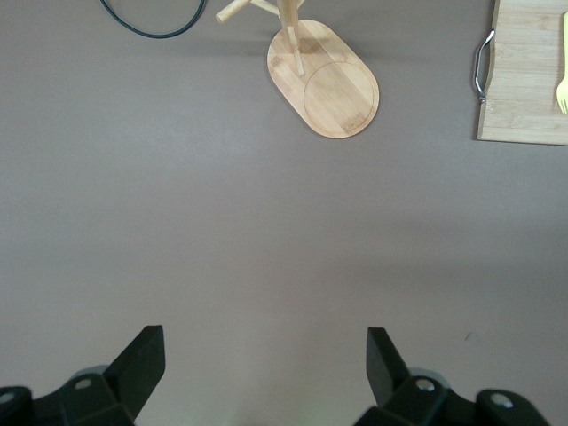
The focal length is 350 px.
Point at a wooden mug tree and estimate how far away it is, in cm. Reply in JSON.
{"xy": [320, 75], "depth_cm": 58.3}
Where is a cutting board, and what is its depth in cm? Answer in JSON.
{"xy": [519, 111], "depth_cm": 56.6}
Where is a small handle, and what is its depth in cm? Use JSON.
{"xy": [482, 97], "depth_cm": 57.2}
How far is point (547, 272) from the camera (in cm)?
61.4
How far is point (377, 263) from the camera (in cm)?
62.9
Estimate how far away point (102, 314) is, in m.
0.67
